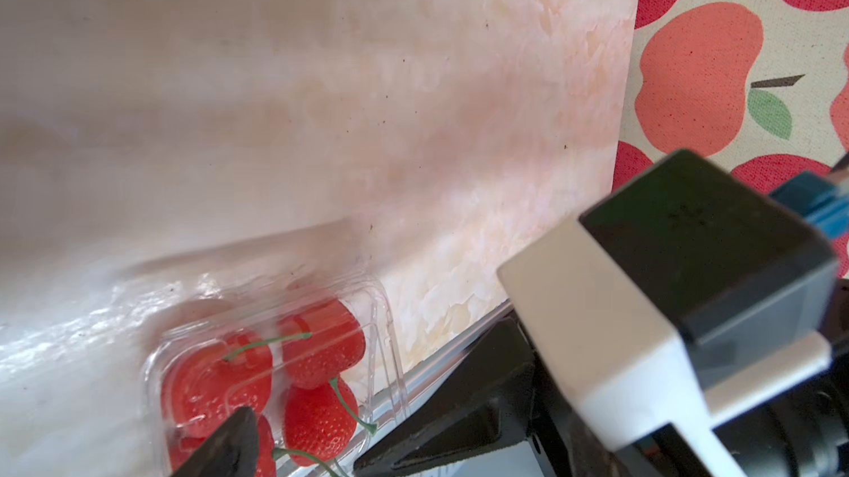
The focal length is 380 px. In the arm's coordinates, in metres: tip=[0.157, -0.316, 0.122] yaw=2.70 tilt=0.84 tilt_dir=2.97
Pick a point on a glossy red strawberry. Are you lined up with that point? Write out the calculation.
Glossy red strawberry: at (322, 356)
Going straight down, the gripper lands at: (228, 283)
Gap right in the picture ≈ 0.022 m
Gap up in the picture ≈ -0.030 m
Picture right, in the arm's axes = (cos(yaw), sin(yaw)) = (cos(2.70), sin(2.70)) = (-0.904, 0.427)
Picture up, in the arm's axes = (-sin(yaw), cos(yaw)) = (-0.427, -0.904)
Move = gap right * picture right + gap up * picture up = 0.022 * (-0.904, 0.427) + (-0.030) * (-0.427, -0.904) = (-0.007, 0.037) m
Target = tip + move = (0.157, -0.316) + (-0.007, 0.037) = (0.150, -0.279) m
Distance to move = sqrt((-0.007)^2 + 0.037^2) = 0.038 m
Lined up (within 0.02 m)? 0.038 >= 0.02, so no
